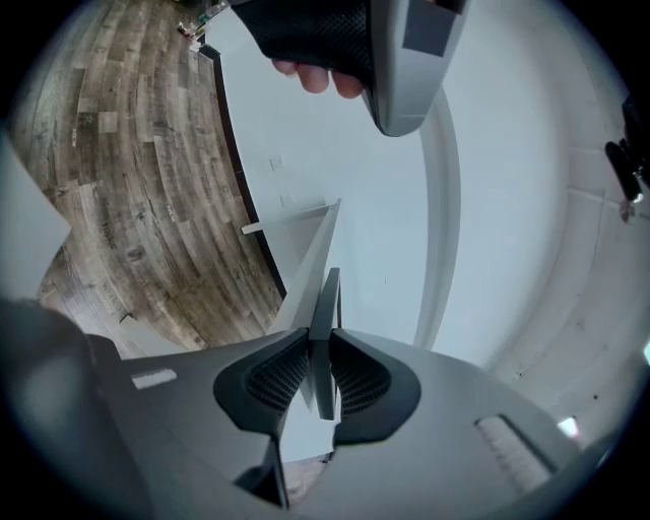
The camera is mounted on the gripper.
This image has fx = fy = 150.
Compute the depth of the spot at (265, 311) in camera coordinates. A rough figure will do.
110 cm, roughly.
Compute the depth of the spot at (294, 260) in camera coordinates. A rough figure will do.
119 cm, roughly.
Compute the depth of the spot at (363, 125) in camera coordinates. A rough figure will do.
73 cm, roughly.
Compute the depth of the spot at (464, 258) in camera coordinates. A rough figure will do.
86 cm, roughly.
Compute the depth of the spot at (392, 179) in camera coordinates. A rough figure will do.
85 cm, roughly.
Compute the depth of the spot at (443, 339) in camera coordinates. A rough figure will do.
124 cm, roughly.
